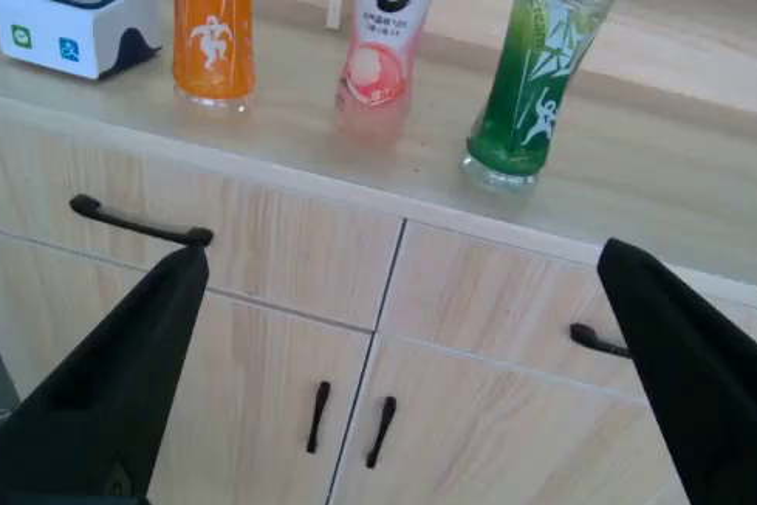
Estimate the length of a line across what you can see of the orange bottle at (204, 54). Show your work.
True size ≈ 6.3 cm
Endpoints: (174, 54), (253, 54)
Size in the image = 253 − 174 = 79 px
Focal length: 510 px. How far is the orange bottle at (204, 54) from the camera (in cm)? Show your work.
Distance from the camera = focal length × true size / size in the image = 510 × 6.3 / 79 = 40.7 cm
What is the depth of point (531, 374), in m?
0.523
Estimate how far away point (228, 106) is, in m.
0.439
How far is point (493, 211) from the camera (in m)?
0.404
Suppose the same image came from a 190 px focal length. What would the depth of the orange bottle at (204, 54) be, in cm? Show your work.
Distance from the camera = focal length × true size / size in the image = 190 × 6.3 / 79 = 15.2 cm
